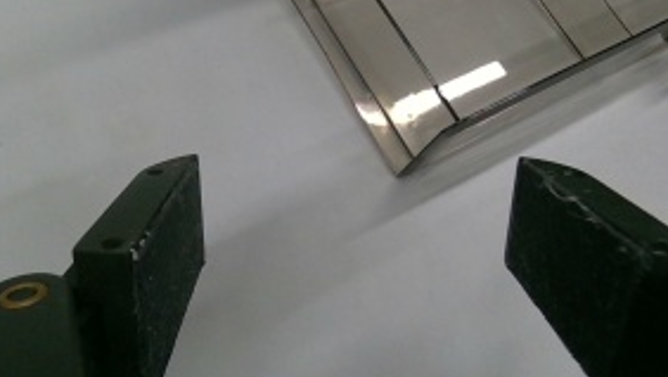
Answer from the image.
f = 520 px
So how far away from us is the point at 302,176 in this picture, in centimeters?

Approximately 13.8 centimeters.

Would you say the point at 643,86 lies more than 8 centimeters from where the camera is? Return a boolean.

True

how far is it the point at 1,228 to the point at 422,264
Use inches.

Approximately 4.1 inches.

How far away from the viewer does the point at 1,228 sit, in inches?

Approximately 4.7 inches.

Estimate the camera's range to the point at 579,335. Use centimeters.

Approximately 8.1 centimeters.

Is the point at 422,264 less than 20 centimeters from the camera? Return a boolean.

True

